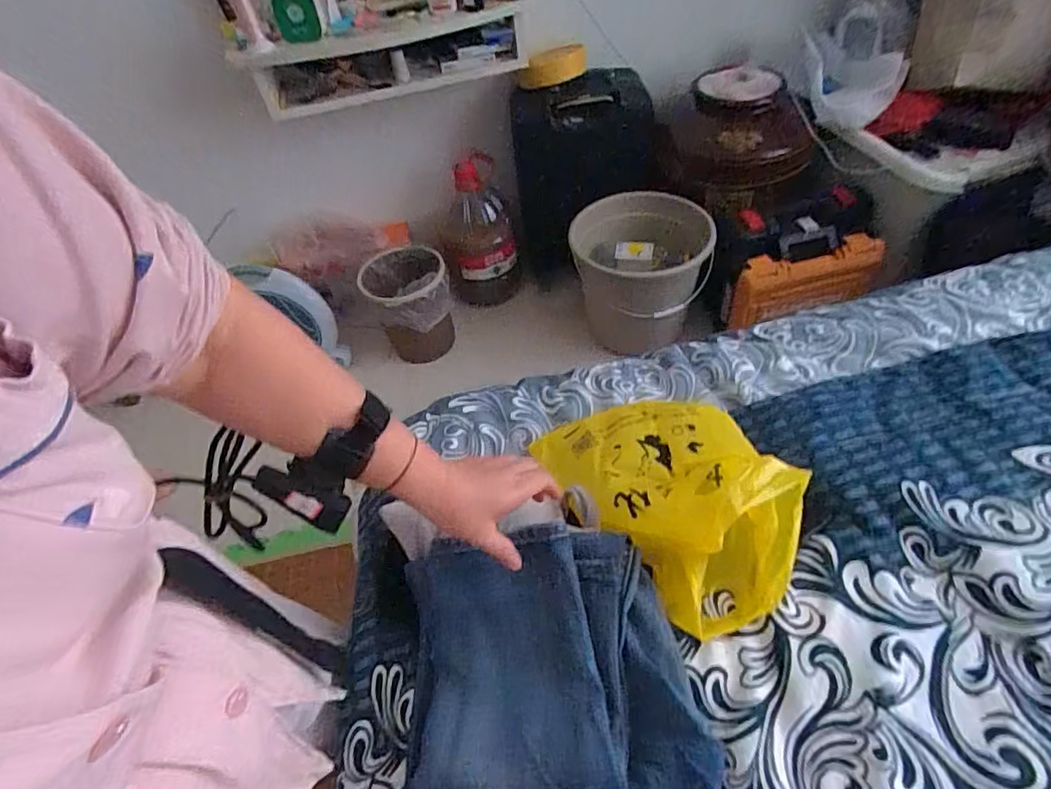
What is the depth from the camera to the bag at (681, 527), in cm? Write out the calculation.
Edges: (605, 410), (772, 611)
Real size across the view ≈ 27.0 cm
Size in pixels = √((772 - 605)² + (611 - 410)²) = 261 px
Focal length ≈ 550 px
Distance = focal length × real size / size in pixels = 550 × 27.0 / 261 = 56.9 cm
